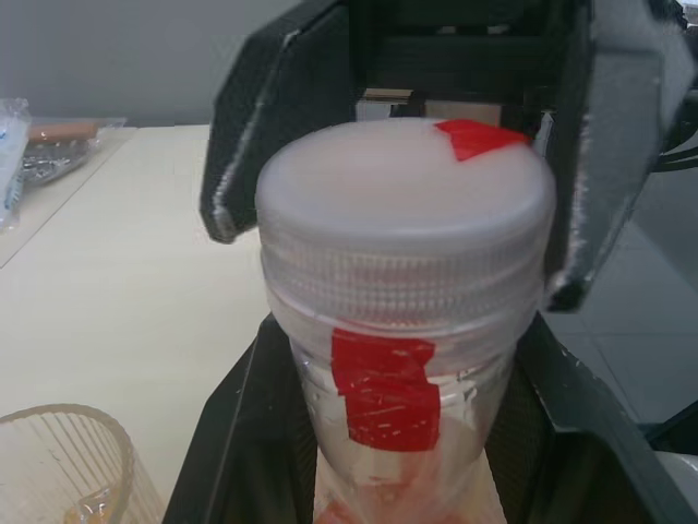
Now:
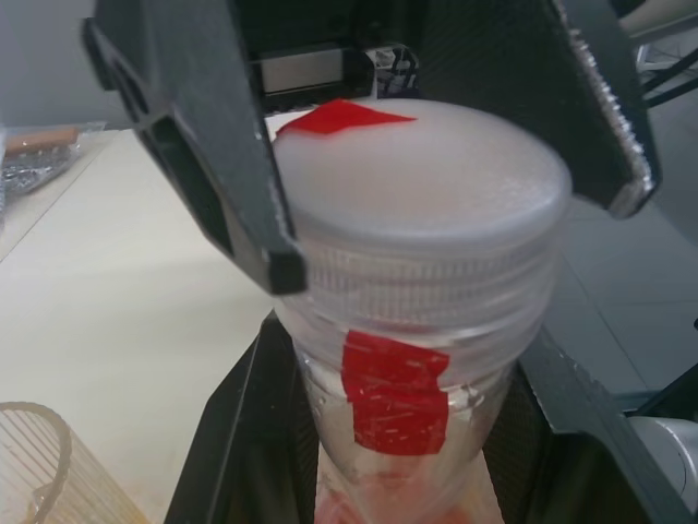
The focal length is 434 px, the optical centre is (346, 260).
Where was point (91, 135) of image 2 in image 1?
[110, 131]
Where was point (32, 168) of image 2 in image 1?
[50, 160]
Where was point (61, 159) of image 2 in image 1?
[79, 153]
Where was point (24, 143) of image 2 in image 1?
[42, 134]
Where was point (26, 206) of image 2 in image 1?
[43, 198]
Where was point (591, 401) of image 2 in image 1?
on the gripper
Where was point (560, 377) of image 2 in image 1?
on the gripper
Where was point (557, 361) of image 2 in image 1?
on the gripper
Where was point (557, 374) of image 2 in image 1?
on the gripper
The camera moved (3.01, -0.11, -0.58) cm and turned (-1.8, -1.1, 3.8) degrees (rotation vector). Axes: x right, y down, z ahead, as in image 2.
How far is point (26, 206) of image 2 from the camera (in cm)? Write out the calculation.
Same point in image 1: (43, 198)
Lens distortion: small
With the camera's turn undone = (43, 198) rotated by (1.8, 1.1, -3.8) degrees = (50, 205)
Parallax in x = 50 - 26 = 24 px
Pixels from centre = 50 - 346 = -296 px
Depth = (focal length · move right - pixels from centre · move ahead) / parallax = (434 · 3.01 - (-296) · (-0.58)) / 24 = (1306.34 - 171.68) / 24 = 1134.66 / 24 = 47.3 cm
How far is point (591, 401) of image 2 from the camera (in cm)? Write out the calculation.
Same point in image 1: it moves with the camera, so can't triangulate
Depth ≈ 6.0 cm
